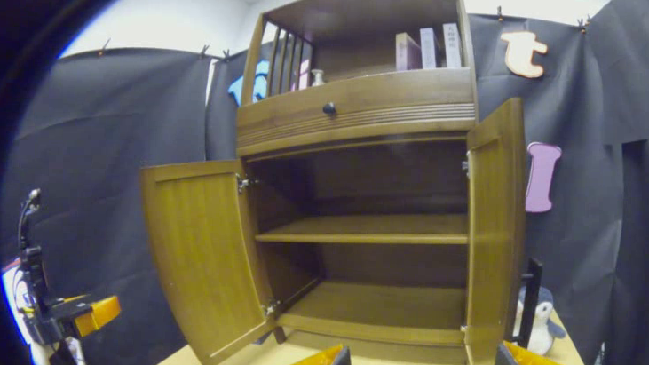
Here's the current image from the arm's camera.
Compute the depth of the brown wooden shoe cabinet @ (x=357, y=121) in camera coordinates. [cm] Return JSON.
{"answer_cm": 56.9}

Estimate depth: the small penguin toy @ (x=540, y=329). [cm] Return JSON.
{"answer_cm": 41.0}

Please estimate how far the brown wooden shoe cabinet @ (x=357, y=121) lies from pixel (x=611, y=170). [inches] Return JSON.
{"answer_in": 39.4}

